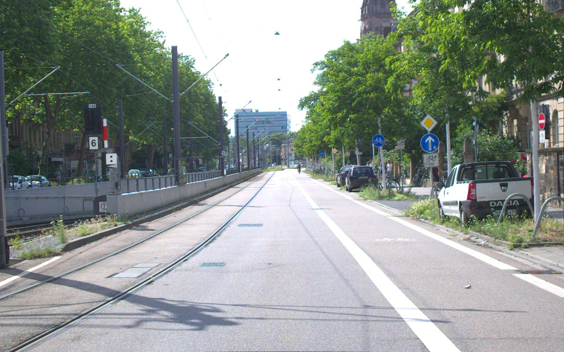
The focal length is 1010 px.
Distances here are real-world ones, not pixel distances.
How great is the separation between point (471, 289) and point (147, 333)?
472 centimetres

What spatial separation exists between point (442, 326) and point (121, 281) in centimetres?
522

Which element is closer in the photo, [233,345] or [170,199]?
[233,345]

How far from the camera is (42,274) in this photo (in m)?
14.8

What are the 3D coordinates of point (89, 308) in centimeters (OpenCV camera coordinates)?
(-205, 145, 1080)

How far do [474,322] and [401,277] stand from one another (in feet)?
13.4

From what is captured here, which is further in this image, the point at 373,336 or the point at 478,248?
the point at 478,248

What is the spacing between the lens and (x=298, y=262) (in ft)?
51.6

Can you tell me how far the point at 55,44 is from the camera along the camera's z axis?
61.3m

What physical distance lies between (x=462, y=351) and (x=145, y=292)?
521 centimetres

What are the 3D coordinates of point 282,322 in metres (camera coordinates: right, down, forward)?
(0.02, 1.45, 9.76)

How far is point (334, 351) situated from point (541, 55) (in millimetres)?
11662

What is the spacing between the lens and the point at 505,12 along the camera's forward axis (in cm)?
1924

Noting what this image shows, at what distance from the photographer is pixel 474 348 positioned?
27.6 feet

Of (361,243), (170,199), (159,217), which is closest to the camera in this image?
(361,243)

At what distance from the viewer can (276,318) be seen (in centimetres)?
1006

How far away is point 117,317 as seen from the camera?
10034mm

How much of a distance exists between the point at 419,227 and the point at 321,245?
615 centimetres

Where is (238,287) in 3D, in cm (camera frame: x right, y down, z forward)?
(-52, 144, 1264)

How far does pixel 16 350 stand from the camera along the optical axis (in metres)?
8.39

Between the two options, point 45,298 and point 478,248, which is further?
point 478,248

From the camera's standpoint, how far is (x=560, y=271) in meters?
14.5

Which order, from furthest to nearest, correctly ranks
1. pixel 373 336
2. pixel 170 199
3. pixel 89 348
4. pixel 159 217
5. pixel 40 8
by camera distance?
pixel 40 8
pixel 170 199
pixel 159 217
pixel 373 336
pixel 89 348
